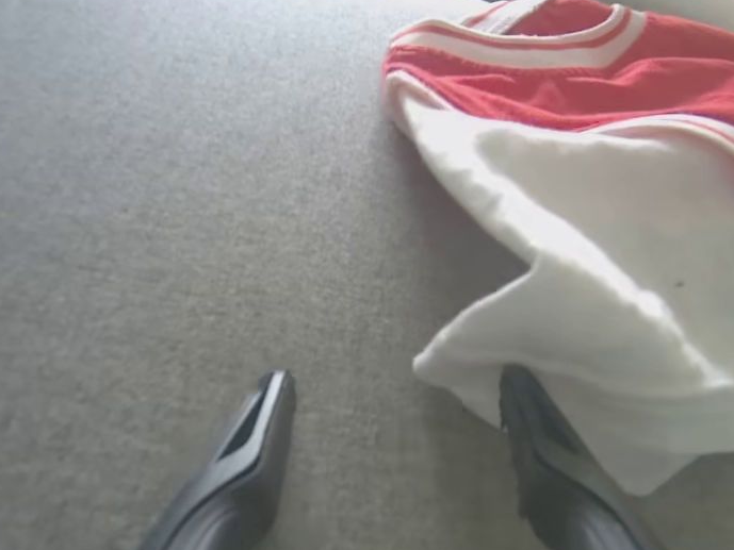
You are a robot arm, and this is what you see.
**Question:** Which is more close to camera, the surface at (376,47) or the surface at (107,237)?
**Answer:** The surface at (107,237).

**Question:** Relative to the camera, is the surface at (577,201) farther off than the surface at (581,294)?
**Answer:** Yes.

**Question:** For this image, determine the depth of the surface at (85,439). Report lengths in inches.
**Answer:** 4 in.

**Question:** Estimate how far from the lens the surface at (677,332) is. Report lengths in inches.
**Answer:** 4 in.

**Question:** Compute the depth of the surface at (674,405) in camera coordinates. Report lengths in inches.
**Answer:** 4 in.

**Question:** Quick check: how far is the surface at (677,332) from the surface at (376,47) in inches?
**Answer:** 7 in.

